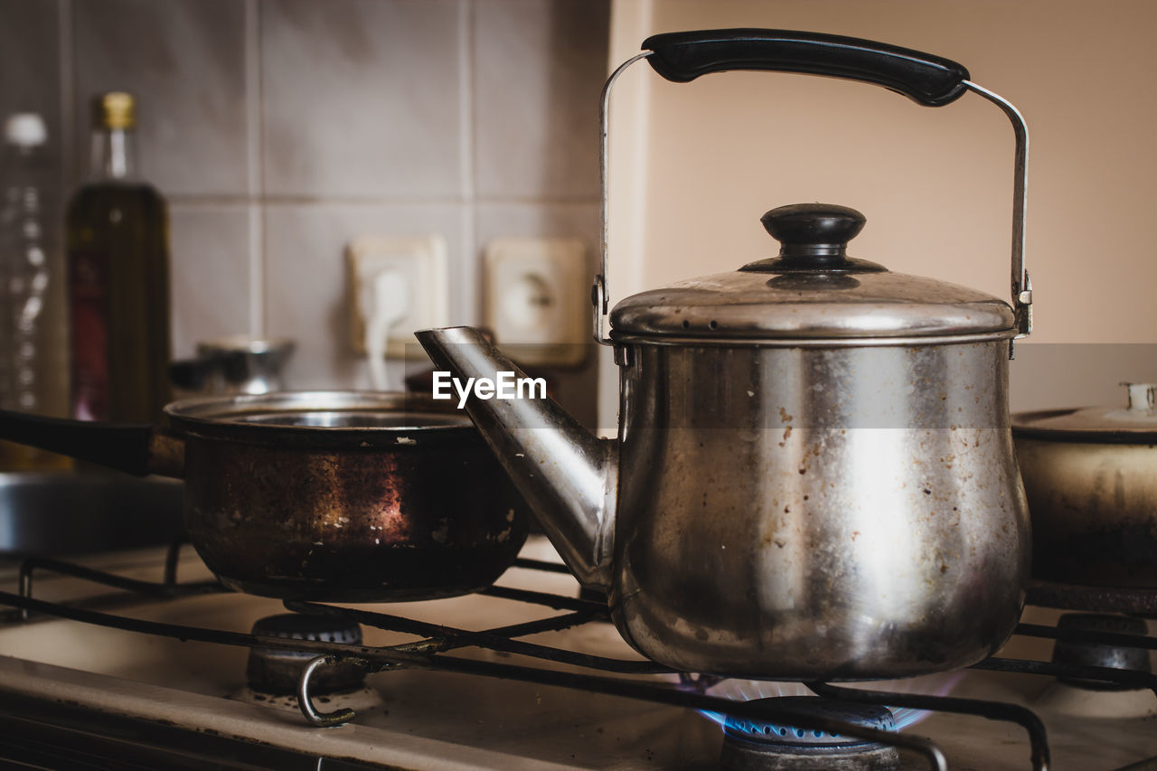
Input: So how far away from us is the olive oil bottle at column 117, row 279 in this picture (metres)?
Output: 1.415 m
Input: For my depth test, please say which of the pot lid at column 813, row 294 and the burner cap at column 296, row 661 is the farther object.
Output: the burner cap
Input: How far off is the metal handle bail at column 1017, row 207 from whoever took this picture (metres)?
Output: 0.795 m
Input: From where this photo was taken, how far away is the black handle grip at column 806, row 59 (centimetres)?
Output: 76.4 cm
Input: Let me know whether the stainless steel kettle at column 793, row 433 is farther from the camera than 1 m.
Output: no
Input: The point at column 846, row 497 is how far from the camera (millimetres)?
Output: 686 mm
